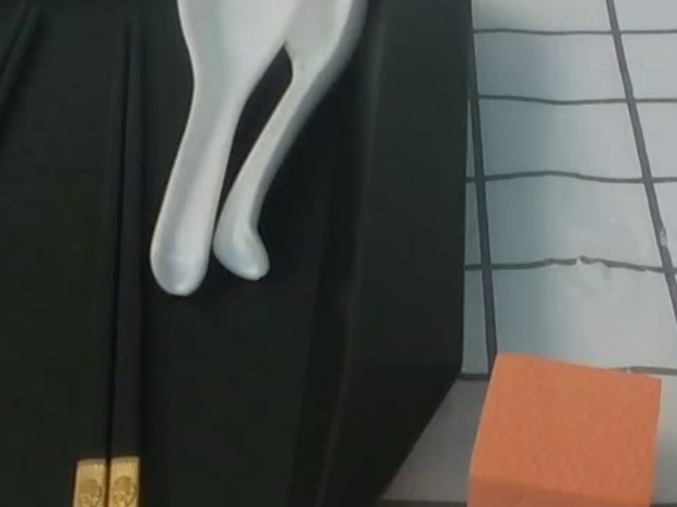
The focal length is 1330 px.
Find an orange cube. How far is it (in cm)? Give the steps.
Pixel: (562, 476)
Opposite edges: (469, 468), (652, 498)
Size in pixels = √((652 − 469)² + (498 − 468)²) = 185 px
Real size ≈ 3.4 cm
Depth = focal length × real size / size in pixels = 1330 × 3.4 / 185 = 24.4 cm
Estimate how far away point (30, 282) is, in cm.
35.2
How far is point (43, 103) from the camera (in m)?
0.409
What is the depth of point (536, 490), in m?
0.253
